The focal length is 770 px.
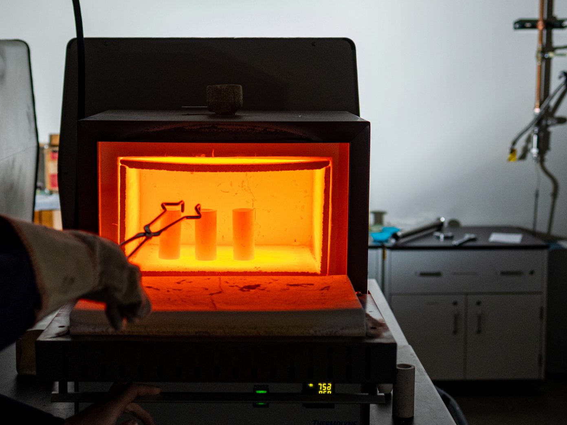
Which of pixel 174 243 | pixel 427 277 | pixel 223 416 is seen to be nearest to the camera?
pixel 223 416

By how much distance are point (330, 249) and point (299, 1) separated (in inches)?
94.1

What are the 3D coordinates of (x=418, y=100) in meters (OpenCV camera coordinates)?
(0.62, -0.52, 3.59)

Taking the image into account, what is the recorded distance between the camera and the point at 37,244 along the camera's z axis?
0.68 meters

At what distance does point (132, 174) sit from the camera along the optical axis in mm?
1331

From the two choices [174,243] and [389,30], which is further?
[389,30]

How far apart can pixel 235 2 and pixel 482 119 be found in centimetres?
127

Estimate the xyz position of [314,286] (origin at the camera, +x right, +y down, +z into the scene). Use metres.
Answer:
(0.05, 0.11, 1.20)

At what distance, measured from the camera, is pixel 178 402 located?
3.62 feet

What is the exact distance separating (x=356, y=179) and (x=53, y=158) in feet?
7.35

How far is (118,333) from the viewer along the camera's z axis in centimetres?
103

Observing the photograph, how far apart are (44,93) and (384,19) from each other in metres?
1.61

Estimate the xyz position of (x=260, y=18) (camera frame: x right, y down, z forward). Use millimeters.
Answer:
(-104, -886, 3459)

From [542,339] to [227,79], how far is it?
2.31 meters

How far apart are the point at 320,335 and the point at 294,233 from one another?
43 centimetres

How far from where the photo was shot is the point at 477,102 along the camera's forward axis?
3608mm

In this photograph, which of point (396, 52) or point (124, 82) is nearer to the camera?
point (124, 82)

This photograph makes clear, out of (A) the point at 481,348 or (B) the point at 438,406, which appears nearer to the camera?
(B) the point at 438,406

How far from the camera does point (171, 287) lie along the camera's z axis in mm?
1171

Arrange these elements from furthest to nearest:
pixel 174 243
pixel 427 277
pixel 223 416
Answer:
pixel 427 277
pixel 174 243
pixel 223 416

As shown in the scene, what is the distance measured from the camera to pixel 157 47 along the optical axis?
152cm

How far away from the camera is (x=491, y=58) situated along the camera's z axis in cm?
357

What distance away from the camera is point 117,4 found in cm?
339
